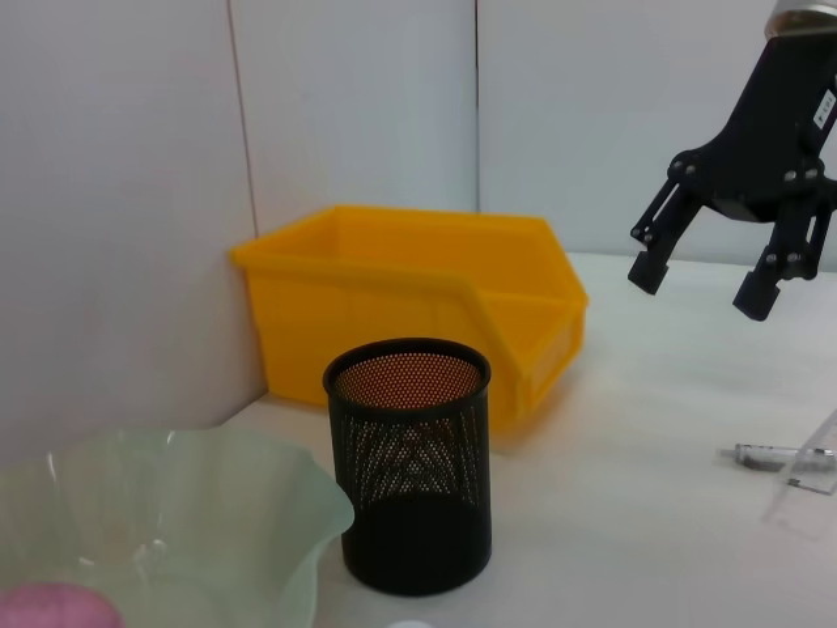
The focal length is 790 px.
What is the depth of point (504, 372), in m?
0.487
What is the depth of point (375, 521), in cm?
38.4
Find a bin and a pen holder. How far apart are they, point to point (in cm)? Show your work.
Bin: at (433, 288), depth ≈ 48.8 cm
Pen holder: at (408, 484), depth ≈ 37.4 cm
Gap across the image ≈ 9.8 cm
Depth gap = 48.8 - 37.4 = 11.4 cm
Total distance = sqrt(gap across the image^2 + depth gap^2) = sqrt(9.8^2 + 11.4^2) = 15.0 cm
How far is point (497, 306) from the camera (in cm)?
61.0
